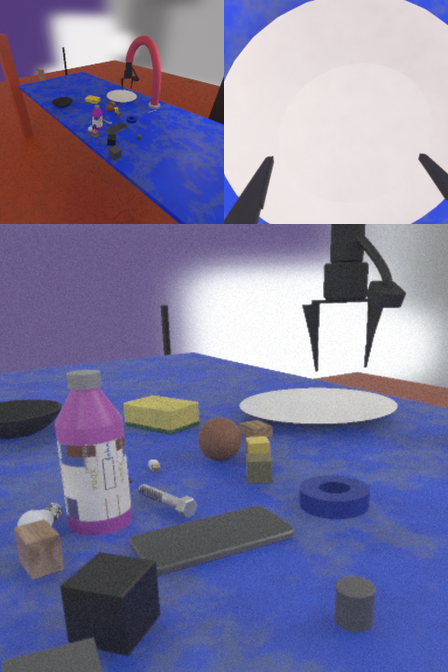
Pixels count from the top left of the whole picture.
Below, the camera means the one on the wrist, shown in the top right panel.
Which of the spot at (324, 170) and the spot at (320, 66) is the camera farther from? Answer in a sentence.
Of the spot at (324, 170) and the spot at (320, 66), the camera is farther from the spot at (324, 170).

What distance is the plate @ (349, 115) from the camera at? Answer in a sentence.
The distance from the camera to the plate @ (349, 115) comes out to 199 mm.

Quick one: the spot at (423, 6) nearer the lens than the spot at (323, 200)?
yes

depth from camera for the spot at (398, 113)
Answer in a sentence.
The scene depth at the spot at (398, 113) is 203 mm.

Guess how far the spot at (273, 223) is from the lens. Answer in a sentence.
Along the camera's viewing axis, the spot at (273, 223) is 221 mm out.

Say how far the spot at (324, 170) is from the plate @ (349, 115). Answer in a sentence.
Between the spot at (324, 170) and the plate @ (349, 115), the distance is 62 mm.

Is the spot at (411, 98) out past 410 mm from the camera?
no

